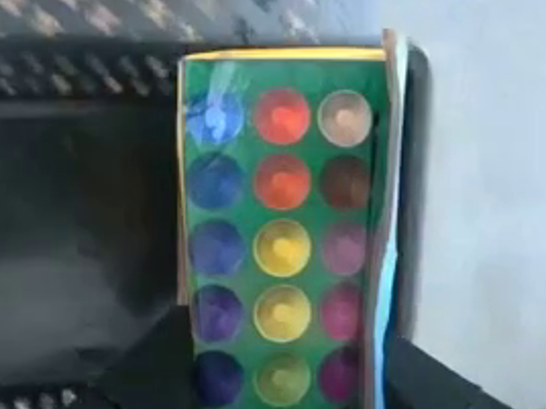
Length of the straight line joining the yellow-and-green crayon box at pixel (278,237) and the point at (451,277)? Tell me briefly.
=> Approximately 1370 mm.
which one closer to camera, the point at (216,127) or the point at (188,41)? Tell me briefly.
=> The point at (216,127) is in front.
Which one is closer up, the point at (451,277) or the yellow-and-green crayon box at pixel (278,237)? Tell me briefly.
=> The yellow-and-green crayon box at pixel (278,237).
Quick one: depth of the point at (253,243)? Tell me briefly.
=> About 85 mm.
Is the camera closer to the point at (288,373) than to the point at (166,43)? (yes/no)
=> Yes.
